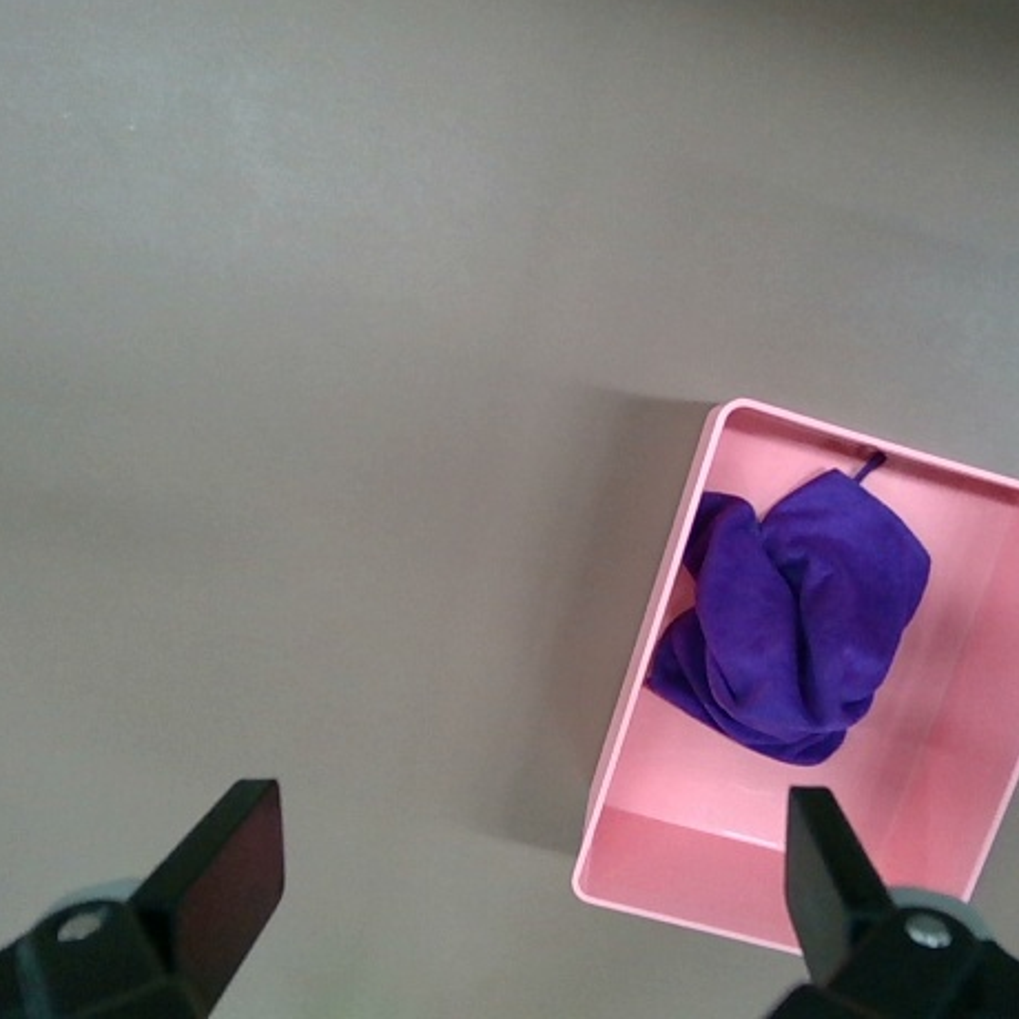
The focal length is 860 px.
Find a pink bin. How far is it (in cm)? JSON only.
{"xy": [1004, 709], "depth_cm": 54.1}
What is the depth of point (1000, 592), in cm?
58.0
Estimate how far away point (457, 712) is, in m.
0.606
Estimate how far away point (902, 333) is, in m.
0.564
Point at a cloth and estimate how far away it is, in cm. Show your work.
Pixel: (794, 621)
Edge pixels: (727, 733), (847, 474)
Size in the image = √((847 − 727)² + (733 − 474)²) = 285 px
Physical size ≈ 19.2 cm
Depth = focal length × physical size ÷ size in the image = 860 × 19.2 ÷ 285 = 57.9 cm
